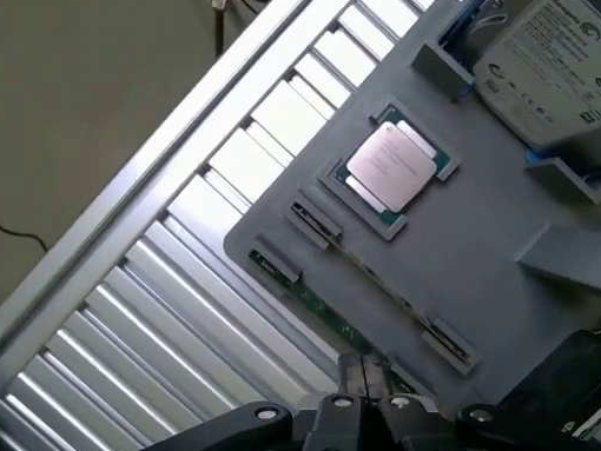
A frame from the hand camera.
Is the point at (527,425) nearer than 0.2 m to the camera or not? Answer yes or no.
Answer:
yes
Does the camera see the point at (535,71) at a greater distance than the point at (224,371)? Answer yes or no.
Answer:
no
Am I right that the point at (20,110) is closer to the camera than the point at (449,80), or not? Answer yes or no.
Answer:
no
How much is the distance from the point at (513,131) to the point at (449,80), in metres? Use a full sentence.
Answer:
The distance from the point at (513,131) to the point at (449,80) is 0.052 m.
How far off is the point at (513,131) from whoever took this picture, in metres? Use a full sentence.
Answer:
The estimated depth of the point at (513,131) from the camera is 0.269 m.
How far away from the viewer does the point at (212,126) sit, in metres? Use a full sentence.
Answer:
The point at (212,126) has a depth from the camera of 0.296 m.
